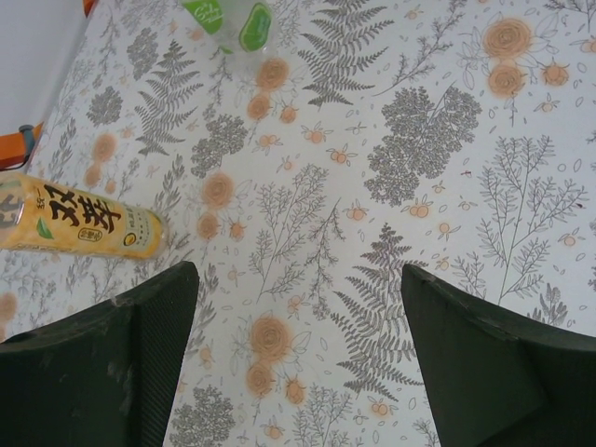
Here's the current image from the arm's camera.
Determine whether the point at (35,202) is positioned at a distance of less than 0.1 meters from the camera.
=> nope
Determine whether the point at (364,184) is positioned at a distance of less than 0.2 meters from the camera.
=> nope
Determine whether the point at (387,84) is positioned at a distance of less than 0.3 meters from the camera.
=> nope
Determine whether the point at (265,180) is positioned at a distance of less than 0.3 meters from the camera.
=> nope
